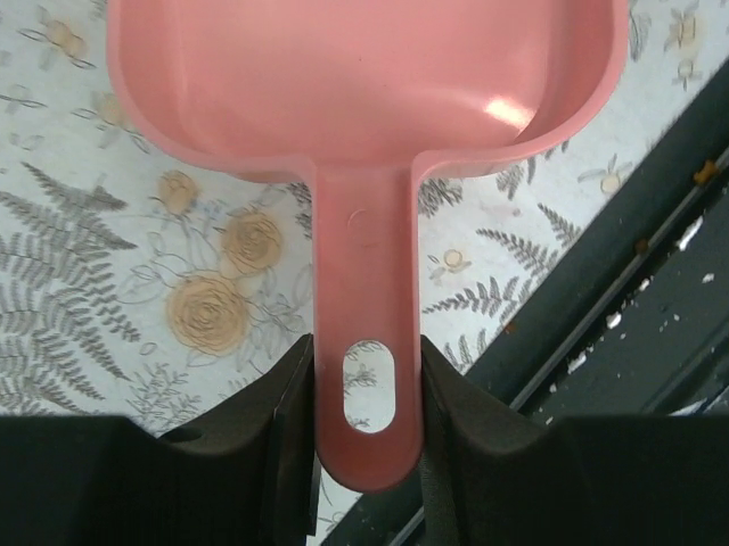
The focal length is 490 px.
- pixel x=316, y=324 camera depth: 5 inches
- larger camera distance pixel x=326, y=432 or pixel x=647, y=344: pixel x=647, y=344
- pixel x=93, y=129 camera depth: 9 inches
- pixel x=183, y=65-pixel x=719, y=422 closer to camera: pixel x=719, y=422
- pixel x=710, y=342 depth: 8 inches
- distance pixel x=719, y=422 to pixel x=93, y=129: 10 inches
